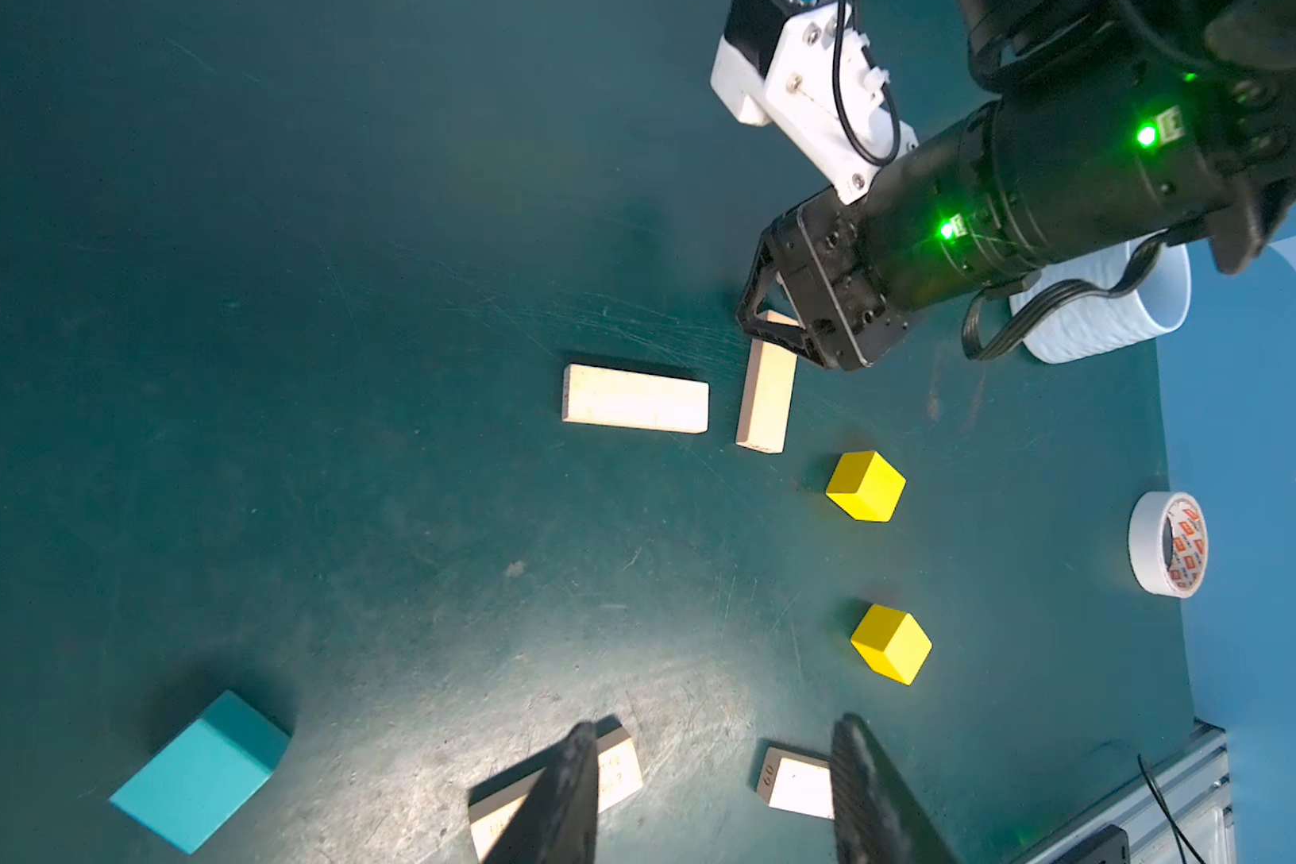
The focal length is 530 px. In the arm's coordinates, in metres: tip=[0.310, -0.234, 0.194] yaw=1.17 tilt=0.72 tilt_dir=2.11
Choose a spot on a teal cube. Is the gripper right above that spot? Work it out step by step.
Teal cube: pixel (219, 759)
Spot straight below the gripper: (529, 588)
Gap right in the image: about -0.103 m
Gap up in the image: about -0.041 m
Image right, in the arm's axes = (cos(yaw), sin(yaw)) = (cos(1.17), sin(1.17)) = (0.390, 0.921)
Image up, in the arm's axes = (-sin(yaw), cos(yaw)) = (-0.921, 0.390)
Move = gap right * image right + gap up * image up = -0.103 * (0.390, 0.921) + (-0.041) * (-0.921, 0.390) = (-0.002, -0.111) m
New position = tip + move = (0.310, -0.234) + (-0.002, -0.111) = (0.308, -0.345) m
Distance to move = sqrt((-0.002)^2 + (-0.111)^2) = 0.111 m
Lined up (within 0.02 m)? 0.111 >= 0.02, so no
